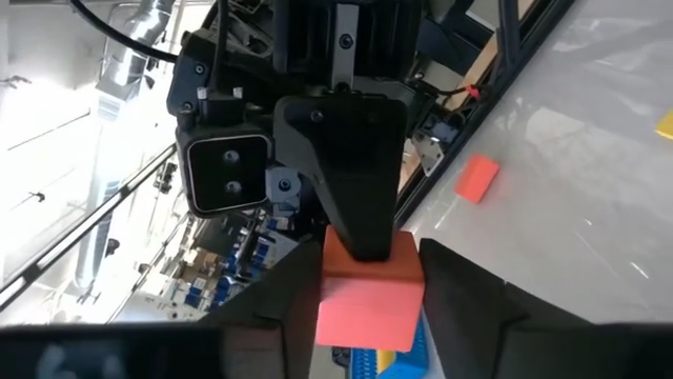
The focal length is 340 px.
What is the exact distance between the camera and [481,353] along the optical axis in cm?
6.7

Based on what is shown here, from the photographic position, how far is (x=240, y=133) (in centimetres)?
18.0

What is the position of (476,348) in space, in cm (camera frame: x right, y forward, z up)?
(2.8, 6.8, -3.2)

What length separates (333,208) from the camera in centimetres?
12.0

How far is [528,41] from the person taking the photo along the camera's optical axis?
47.9 centimetres

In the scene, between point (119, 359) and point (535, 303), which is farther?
point (535, 303)

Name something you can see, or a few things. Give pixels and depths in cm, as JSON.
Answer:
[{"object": "red block", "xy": [368, 300], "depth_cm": 10.0}]

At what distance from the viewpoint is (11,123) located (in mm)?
2787

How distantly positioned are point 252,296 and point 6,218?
4.124 m

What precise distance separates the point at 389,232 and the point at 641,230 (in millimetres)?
261

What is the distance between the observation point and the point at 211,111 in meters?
0.207

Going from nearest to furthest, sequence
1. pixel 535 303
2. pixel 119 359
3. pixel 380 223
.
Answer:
pixel 119 359 < pixel 535 303 < pixel 380 223

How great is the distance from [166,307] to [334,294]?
5.302m

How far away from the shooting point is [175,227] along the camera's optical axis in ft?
15.370

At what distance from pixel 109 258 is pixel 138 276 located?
0.420 m

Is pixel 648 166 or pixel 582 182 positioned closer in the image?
pixel 648 166

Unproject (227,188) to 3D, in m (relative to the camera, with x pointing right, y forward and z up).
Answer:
(-0.062, 0.189, 0.002)

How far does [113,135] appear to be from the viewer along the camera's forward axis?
11.809ft
